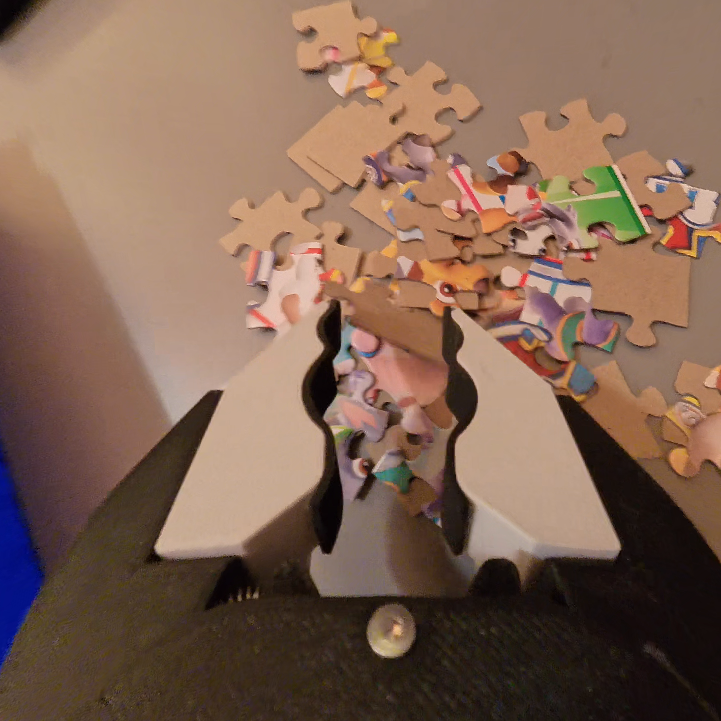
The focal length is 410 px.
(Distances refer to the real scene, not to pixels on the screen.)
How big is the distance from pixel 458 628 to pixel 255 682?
2.4 cm

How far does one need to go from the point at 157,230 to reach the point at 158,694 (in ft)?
0.682

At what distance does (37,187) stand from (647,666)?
0.994ft

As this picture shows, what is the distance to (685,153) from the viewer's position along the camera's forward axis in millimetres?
167

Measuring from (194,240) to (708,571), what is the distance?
219 millimetres

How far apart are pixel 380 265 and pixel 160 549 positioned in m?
0.138

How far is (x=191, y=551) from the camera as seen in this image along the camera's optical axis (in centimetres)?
6.6

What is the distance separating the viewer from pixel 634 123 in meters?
0.175

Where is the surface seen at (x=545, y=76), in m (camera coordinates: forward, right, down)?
(0.188, 0.091, -0.139)

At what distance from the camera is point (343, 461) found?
16.9 cm

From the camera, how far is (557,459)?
75 millimetres

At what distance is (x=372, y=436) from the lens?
0.550ft

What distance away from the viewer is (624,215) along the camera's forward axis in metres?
0.161

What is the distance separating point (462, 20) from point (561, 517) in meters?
0.246

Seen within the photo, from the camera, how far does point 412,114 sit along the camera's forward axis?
19.7 cm

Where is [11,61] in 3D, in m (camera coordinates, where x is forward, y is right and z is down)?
(0.256, -0.201, -0.175)

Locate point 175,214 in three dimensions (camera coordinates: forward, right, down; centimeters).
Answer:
(21.2, -9.0, -7.3)

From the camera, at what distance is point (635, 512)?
0.213ft
